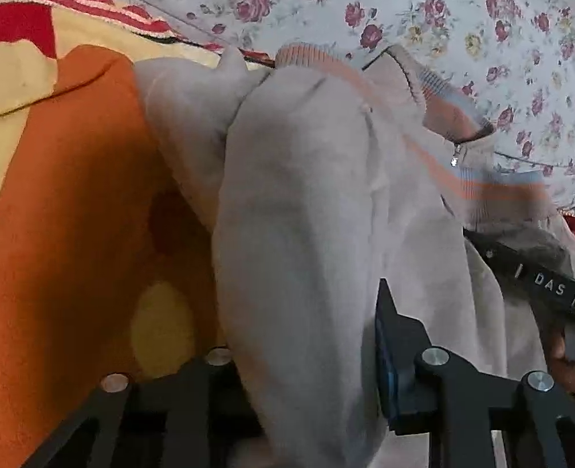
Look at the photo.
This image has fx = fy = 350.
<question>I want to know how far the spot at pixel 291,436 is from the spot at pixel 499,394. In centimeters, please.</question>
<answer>They're about 5 cm apart.</answer>
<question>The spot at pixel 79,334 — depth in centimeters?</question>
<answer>Somewhere near 11 cm.</answer>
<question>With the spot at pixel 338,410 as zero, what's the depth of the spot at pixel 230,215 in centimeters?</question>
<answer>About 2 cm further away.</answer>
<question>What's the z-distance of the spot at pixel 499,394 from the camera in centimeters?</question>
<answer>About 7 cm from the camera.</answer>
